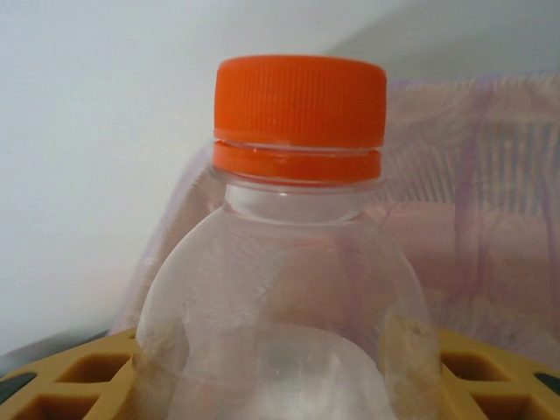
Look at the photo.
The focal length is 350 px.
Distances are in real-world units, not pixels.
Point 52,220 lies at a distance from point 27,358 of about 53.7 cm.
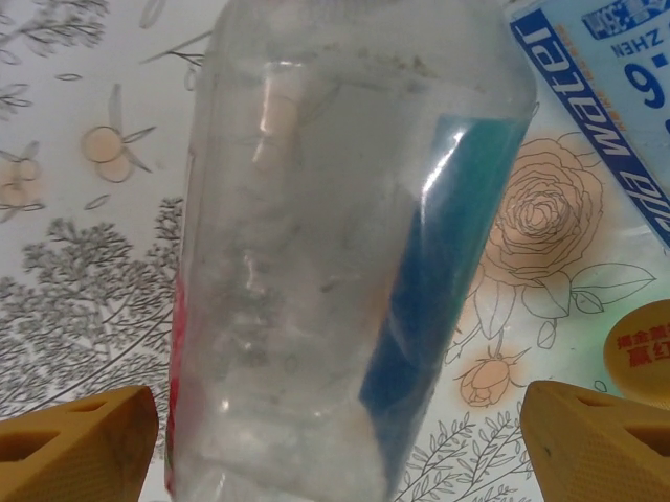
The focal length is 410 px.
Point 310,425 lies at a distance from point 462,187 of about 9.1 cm.
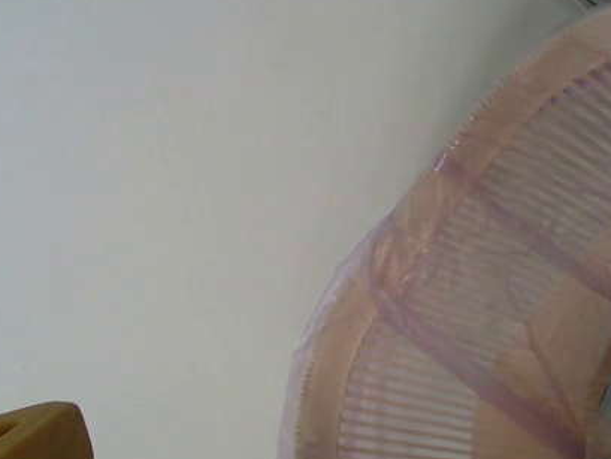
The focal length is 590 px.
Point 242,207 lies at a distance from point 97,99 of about 14.0 cm.
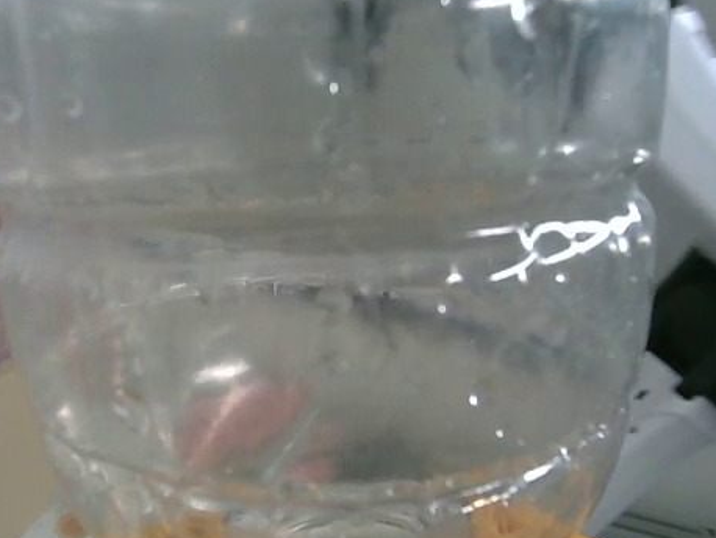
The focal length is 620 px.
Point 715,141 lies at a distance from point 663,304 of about 12.5 cm.
